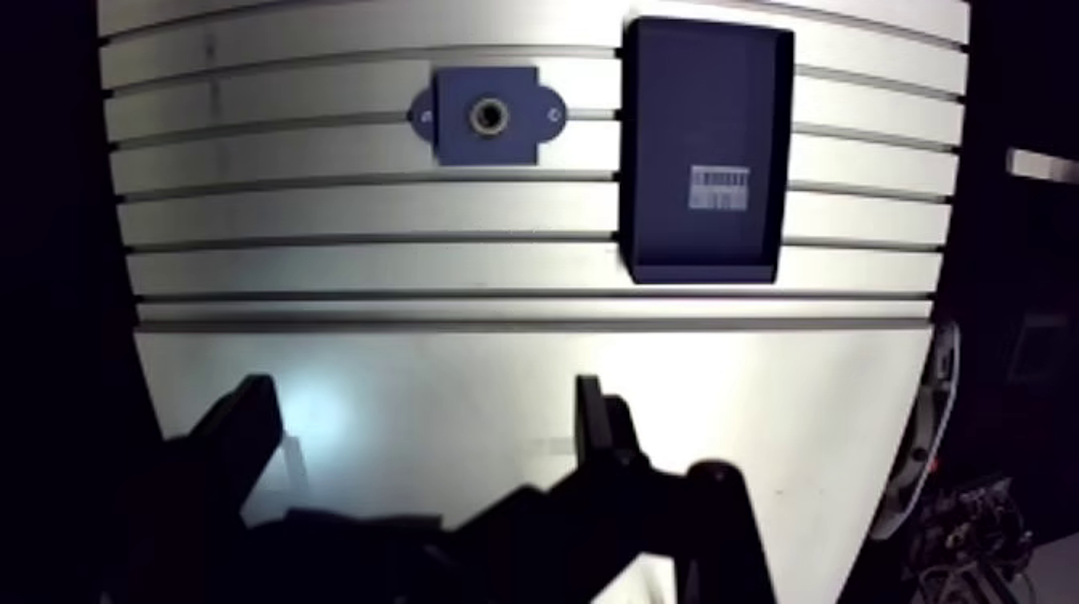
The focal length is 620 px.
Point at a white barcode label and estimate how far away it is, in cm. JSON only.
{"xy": [716, 180], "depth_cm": 47.5}
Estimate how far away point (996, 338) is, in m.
1.631
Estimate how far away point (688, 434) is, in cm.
56.9
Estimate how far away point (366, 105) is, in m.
0.452
